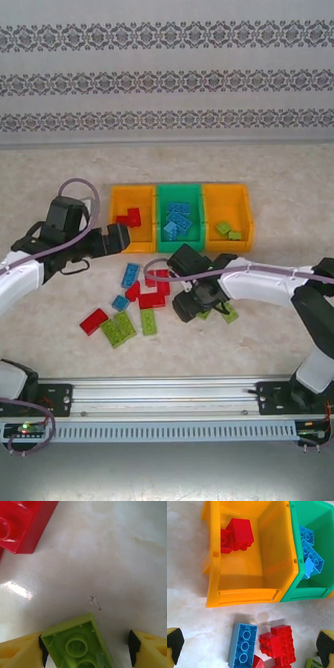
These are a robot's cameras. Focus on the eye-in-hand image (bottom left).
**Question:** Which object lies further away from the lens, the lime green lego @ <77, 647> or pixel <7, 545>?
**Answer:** the lime green lego @ <77, 647>

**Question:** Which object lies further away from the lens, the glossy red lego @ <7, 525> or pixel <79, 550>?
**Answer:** pixel <79, 550>

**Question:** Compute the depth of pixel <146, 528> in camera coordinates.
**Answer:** ~76 millimeters

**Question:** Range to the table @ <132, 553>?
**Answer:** ~80 millimeters

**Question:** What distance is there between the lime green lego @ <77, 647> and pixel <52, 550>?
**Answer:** ~61 millimeters

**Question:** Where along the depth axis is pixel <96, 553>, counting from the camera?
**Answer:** ~80 millimeters

